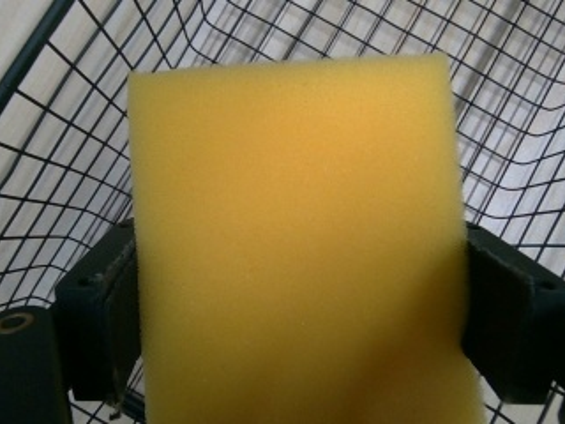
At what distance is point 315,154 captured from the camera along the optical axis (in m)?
0.08

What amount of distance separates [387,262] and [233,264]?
0.03m

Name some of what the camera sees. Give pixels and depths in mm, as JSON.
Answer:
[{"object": "sponge", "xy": [295, 248], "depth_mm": 79}]

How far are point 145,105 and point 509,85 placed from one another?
15.9cm

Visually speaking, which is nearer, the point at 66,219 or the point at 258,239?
the point at 258,239

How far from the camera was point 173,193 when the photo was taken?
7.7 cm

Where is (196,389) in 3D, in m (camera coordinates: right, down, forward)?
(-0.018, 0.036, 0.077)

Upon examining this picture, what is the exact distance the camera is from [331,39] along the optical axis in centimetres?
16.3

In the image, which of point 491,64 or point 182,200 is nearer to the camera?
point 182,200

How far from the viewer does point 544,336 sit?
0.228 feet

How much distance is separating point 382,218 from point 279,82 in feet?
0.12

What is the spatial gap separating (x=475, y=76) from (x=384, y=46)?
41 millimetres

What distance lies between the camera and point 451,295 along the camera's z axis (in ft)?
0.27

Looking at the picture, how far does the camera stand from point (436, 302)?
8.3 cm

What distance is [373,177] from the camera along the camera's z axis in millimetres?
81

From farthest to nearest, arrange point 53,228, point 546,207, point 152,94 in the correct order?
point 546,207, point 53,228, point 152,94

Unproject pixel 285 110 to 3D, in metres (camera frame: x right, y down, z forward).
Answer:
(0.000, -0.021, 0.079)

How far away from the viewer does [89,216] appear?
151mm
